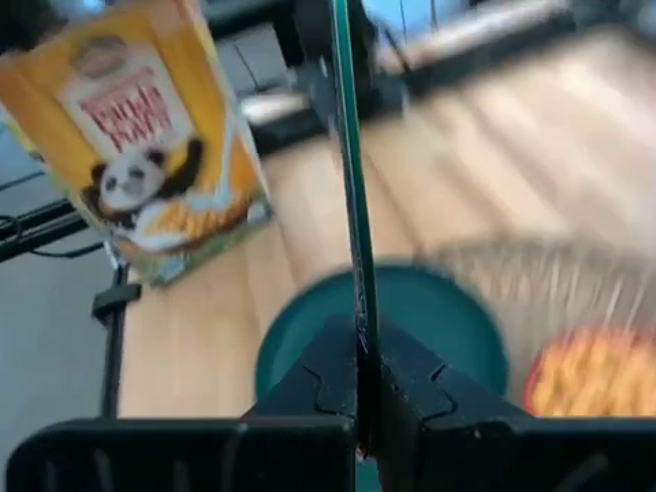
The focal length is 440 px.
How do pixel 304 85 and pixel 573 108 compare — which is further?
pixel 304 85

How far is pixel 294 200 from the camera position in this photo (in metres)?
0.552

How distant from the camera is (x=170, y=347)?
0.446m

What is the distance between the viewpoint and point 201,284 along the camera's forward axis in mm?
494

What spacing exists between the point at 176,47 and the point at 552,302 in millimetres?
389

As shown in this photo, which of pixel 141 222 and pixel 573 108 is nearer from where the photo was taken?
pixel 141 222

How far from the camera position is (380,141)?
1.928ft

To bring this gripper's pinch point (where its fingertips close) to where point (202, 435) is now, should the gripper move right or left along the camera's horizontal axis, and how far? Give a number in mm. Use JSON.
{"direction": "left", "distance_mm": 18}

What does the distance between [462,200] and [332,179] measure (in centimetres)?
16.4

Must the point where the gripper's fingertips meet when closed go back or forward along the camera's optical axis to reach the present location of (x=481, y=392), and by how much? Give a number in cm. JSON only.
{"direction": "back", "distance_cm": 4.4}

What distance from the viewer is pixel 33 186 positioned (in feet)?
8.414

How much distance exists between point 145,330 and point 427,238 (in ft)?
1.030

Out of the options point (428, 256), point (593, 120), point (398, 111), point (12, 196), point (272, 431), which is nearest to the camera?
point (272, 431)

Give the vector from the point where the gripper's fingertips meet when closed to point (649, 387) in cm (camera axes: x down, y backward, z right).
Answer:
(6.5, -15.4, 18.3)

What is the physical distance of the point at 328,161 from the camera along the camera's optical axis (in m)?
0.587

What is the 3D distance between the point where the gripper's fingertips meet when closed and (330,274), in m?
0.348

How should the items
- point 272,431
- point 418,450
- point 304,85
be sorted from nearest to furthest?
1. point 272,431
2. point 418,450
3. point 304,85

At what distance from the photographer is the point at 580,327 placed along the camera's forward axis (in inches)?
13.91

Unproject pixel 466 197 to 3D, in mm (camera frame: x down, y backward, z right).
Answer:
(-52, -482, 150)

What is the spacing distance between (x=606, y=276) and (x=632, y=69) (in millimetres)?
337

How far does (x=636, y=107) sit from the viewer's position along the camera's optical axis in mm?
505

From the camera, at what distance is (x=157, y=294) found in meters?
0.502

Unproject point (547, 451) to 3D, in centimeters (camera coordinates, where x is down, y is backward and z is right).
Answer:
(1.6, -3.4, 1.7)

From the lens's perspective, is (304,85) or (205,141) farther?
(304,85)

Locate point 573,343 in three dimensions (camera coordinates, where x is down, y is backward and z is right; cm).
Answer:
(6.3, -28.5, 15.8)

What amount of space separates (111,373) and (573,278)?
446mm

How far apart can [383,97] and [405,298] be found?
323mm
